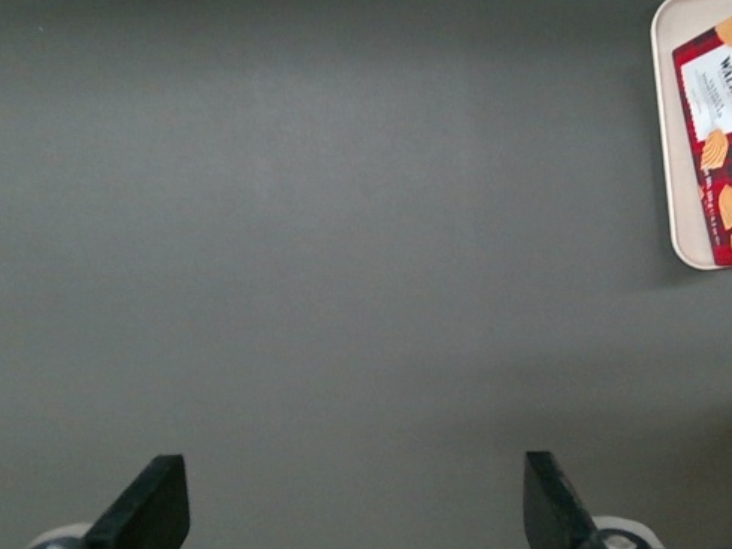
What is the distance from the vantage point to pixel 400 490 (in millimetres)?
611

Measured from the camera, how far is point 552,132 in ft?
1.84

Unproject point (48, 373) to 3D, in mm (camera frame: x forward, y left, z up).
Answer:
(640, 343, -107)

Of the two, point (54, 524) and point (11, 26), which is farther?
point (54, 524)

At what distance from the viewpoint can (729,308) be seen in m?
0.56

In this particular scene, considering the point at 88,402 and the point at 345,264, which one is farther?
the point at 88,402

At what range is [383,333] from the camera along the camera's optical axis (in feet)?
1.96

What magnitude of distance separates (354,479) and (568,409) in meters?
0.24

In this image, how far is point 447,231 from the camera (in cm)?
58.1

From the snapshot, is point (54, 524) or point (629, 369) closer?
point (629, 369)

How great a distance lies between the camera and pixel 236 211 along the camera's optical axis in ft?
1.98

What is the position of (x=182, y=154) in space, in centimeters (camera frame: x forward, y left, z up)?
(60.2, 18.8, 12.3)

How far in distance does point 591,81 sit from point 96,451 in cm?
64.7

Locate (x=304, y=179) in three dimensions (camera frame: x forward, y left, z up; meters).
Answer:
(0.592, 0.062, 0.096)

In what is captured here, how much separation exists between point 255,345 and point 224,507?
0.18 m

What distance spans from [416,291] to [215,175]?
239mm

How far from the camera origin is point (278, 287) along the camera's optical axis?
60.5 cm

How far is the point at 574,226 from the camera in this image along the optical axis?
568 mm

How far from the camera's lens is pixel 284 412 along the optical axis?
2.023 ft

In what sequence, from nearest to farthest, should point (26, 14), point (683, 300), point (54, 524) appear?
point (683, 300), point (26, 14), point (54, 524)

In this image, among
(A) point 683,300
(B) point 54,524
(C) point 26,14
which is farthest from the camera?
(B) point 54,524

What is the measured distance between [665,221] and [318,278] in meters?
0.35

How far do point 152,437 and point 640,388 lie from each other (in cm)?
51.6
